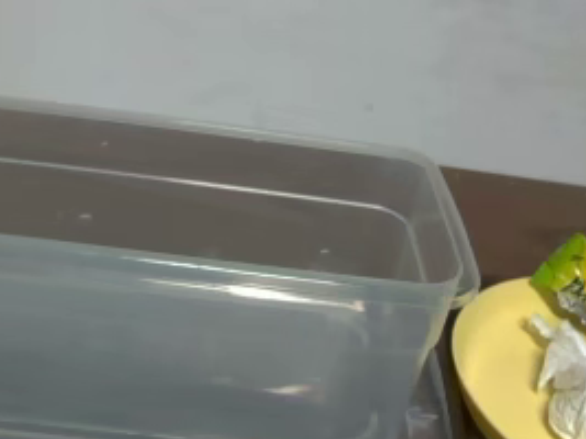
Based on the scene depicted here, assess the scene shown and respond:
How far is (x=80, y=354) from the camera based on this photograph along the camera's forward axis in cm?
28.7

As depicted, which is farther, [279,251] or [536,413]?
[279,251]

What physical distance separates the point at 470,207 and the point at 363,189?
20.5 cm

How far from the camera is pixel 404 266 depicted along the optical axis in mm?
352

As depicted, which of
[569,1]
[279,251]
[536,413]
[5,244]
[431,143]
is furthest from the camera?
[431,143]

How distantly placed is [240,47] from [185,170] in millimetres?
226

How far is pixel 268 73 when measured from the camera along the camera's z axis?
1.916 ft

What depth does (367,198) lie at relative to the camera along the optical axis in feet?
1.233

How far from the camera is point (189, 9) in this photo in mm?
565

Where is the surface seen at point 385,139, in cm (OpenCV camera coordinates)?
(7.7, -6.6, 60.3)

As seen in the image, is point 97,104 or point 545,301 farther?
point 97,104

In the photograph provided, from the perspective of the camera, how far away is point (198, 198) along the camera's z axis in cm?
38.5

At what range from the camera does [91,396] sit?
300 millimetres

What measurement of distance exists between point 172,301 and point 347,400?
9.1cm

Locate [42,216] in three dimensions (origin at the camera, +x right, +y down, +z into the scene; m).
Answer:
(-0.140, -0.002, 0.395)

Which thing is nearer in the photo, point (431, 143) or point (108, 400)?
point (108, 400)

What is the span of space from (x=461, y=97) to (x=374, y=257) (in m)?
0.248

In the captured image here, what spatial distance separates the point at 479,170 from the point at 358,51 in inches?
5.71

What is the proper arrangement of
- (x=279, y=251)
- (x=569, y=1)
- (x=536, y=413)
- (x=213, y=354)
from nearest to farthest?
(x=213, y=354)
(x=536, y=413)
(x=279, y=251)
(x=569, y=1)

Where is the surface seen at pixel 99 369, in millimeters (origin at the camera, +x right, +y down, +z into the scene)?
(-80, 63, 292)

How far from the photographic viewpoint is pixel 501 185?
23.26 inches

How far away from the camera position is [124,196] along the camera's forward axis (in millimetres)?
388

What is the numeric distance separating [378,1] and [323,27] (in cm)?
4.6
